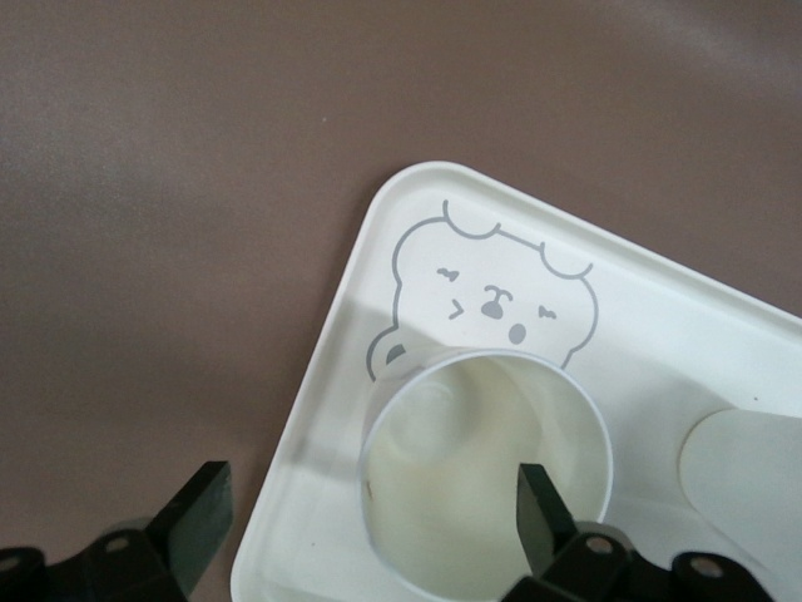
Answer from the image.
- how far left right up down to get on the tray at column 464, row 260
Round it.
- right: 4 centimetres, up: 8 centimetres
- tool tip to the cup at column 458, row 417, distance please
Round it.
- 6 centimetres
- How far forward of the tool tip is the tray at column 464, row 260, along the tool axis? Round it.
- 6 centimetres
